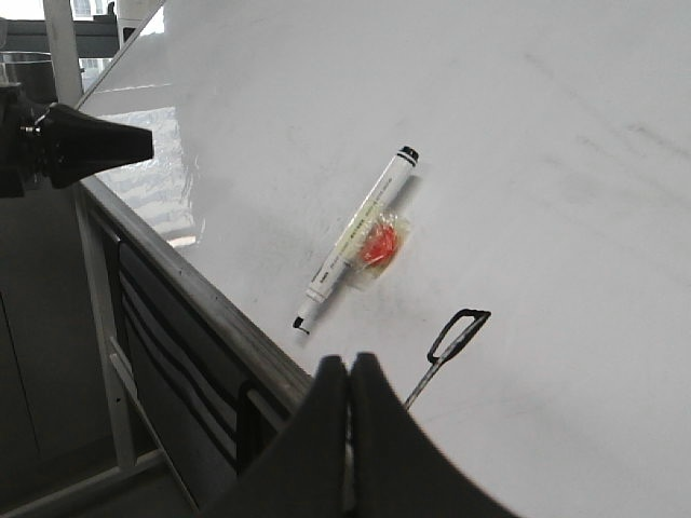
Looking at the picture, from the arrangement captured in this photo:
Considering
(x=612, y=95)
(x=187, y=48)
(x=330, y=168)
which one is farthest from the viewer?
(x=187, y=48)

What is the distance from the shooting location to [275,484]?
0.226 feet

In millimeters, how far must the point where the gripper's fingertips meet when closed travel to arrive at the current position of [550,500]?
160

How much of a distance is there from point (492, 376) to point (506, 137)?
0.15m

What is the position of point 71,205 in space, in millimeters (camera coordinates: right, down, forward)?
(-505, -77, 968)

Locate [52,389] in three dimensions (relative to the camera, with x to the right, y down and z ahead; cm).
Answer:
(-61.7, 29.3, 110.6)

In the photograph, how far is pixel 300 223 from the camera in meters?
0.41

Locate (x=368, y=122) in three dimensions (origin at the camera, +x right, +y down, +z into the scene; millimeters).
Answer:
(15, -100, 422)

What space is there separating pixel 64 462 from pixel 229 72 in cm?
102.4

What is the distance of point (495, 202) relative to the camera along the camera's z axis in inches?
12.50

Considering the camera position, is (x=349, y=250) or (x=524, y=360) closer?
(x=524, y=360)

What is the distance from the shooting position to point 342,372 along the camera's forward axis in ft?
0.34

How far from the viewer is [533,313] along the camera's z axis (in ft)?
0.89

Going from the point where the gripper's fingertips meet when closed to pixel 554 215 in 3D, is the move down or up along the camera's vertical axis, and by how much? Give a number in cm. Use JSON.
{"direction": "up", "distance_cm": 5.0}

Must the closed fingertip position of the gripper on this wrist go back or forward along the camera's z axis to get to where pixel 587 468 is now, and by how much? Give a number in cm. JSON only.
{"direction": "forward", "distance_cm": 10.9}

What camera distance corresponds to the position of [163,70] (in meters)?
0.74

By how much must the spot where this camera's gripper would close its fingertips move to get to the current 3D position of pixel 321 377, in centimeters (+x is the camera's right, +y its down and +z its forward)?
(-0.6, -0.7, -1.6)

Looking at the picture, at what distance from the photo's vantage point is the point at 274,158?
475 millimetres

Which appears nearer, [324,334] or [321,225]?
[324,334]

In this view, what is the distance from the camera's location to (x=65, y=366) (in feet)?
3.60

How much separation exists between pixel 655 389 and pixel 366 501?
0.21 meters

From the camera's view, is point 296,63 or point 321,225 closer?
point 321,225

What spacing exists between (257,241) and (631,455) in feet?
0.98

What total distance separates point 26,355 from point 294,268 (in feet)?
2.98

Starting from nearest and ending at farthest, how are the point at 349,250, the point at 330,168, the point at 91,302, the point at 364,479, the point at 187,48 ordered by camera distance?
the point at 364,479 < the point at 349,250 < the point at 330,168 < the point at 187,48 < the point at 91,302

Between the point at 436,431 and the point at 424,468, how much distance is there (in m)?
0.21

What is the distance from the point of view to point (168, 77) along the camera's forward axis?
716 millimetres
